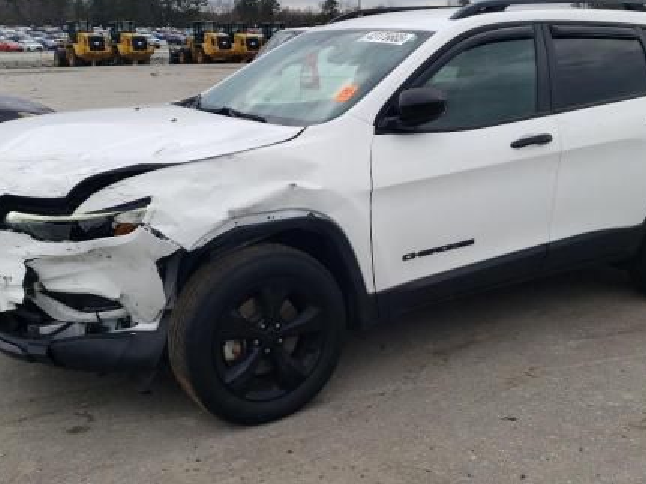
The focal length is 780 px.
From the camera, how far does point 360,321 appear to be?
3.65 meters

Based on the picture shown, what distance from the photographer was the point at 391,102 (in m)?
3.58

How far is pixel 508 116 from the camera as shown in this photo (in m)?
3.97

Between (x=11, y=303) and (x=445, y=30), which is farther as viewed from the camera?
(x=445, y=30)

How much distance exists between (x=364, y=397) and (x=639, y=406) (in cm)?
127

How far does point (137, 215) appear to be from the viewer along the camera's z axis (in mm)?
2989

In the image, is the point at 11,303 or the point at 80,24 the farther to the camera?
the point at 80,24

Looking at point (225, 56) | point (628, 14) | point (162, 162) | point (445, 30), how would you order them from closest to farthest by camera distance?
point (162, 162) → point (445, 30) → point (628, 14) → point (225, 56)

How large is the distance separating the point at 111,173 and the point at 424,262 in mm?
1543

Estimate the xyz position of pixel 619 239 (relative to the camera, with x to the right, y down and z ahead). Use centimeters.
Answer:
(173, -2, 452)

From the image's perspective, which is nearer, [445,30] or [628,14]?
[445,30]

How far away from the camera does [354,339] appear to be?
444 centimetres

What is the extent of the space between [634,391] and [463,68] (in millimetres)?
1784

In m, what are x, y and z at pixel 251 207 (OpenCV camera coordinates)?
(-0.29, -0.14, 3.19)

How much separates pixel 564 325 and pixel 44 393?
2.92 metres

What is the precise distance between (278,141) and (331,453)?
4.38 ft

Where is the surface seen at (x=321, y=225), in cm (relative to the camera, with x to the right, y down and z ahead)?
(-1, -7, 337)

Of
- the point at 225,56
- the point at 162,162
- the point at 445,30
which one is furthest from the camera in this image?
the point at 225,56

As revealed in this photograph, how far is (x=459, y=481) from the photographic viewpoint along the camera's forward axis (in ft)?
9.88

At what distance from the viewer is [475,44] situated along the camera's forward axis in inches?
154

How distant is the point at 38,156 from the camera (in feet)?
10.7

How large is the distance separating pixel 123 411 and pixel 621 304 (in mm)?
3146

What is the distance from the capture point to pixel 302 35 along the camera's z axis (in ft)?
15.5
